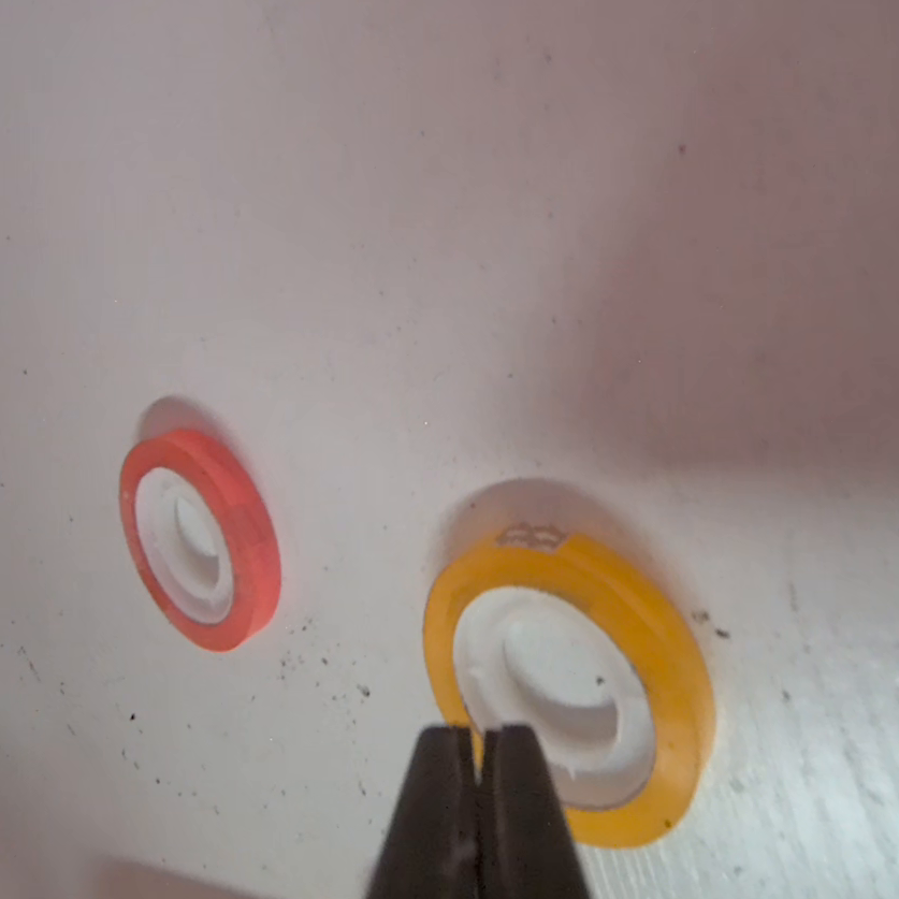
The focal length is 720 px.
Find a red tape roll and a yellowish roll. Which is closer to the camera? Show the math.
Red tape roll: at (229, 553), depth ≈ 17.8 cm
Yellowish roll: at (551, 562), depth ≈ 12.3 cm
Comparison: 12.3 < 17.8
Closer to the camera: yellowish roll
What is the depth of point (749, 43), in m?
0.094
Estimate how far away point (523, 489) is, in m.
0.130
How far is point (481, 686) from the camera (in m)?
0.147
